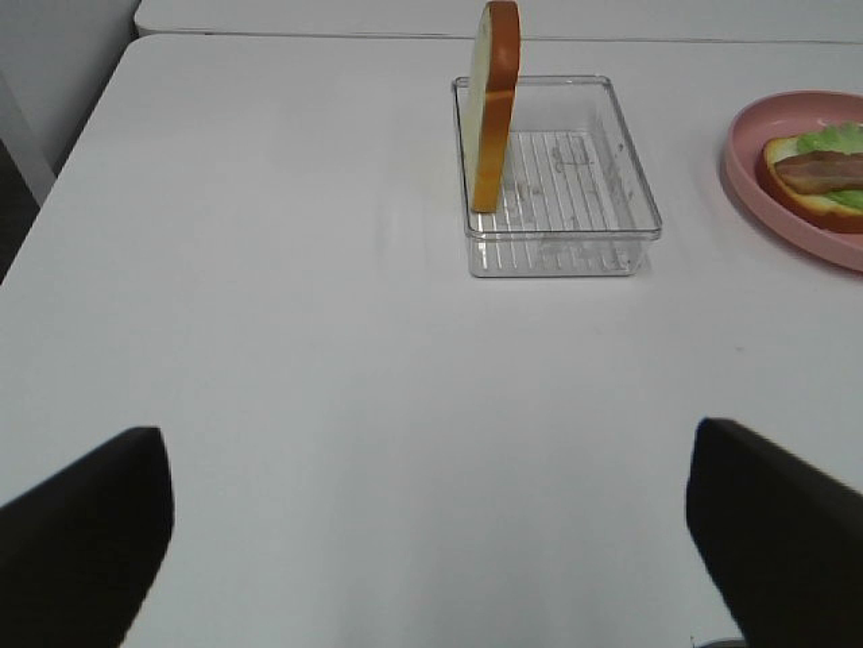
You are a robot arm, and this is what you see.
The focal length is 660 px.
The lateral offset of the bread seen at 495,46 from the gripper fingertips is 4.9 cm to the right.
Projected onto the approach axis, the distance from the fingertips to the bread seen at 495,46 comes to 36.8 cm.
In the gripper's frame, the bread seen at 495,46 sits relative to its pointing line, up or down, at 6.9 cm up.
